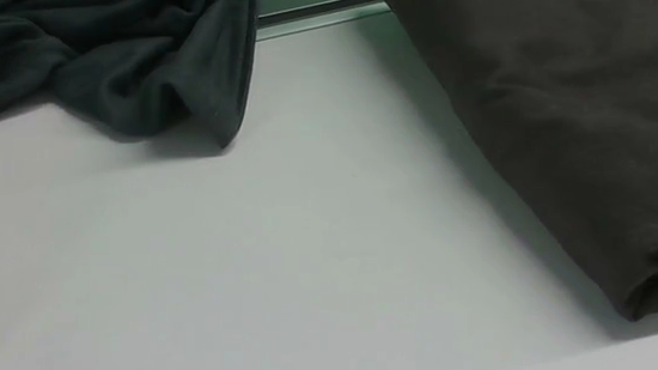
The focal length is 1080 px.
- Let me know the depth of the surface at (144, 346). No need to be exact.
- about 14in
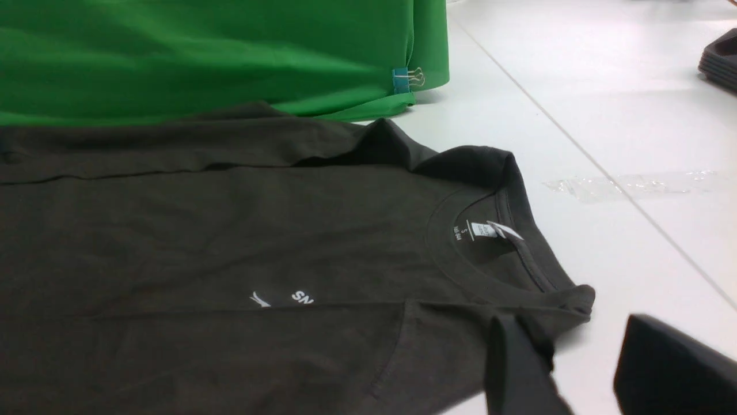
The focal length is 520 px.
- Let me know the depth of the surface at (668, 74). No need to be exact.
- about 31in
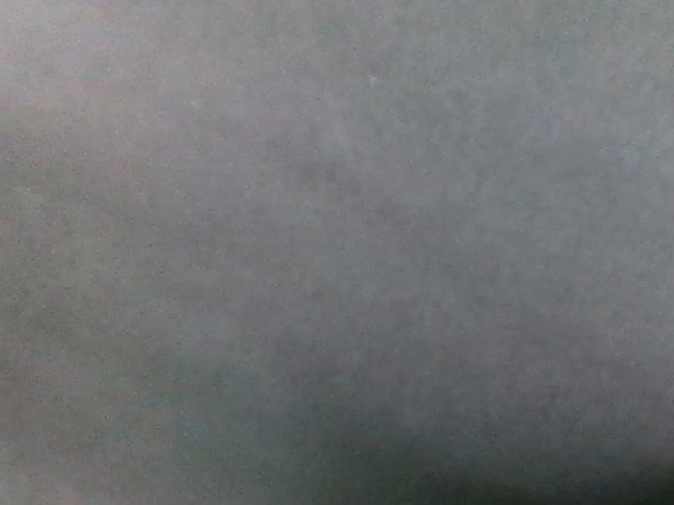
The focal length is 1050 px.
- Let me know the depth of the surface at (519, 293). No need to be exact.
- about 5in
